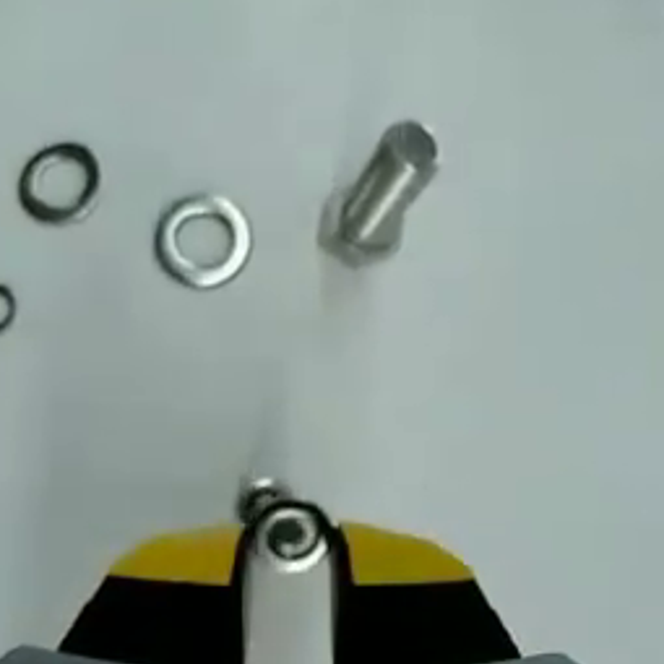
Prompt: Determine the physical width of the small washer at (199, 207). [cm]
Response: approx. 3.5 centimetres

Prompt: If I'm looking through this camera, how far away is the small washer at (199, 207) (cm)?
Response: approx. 20.7 centimetres

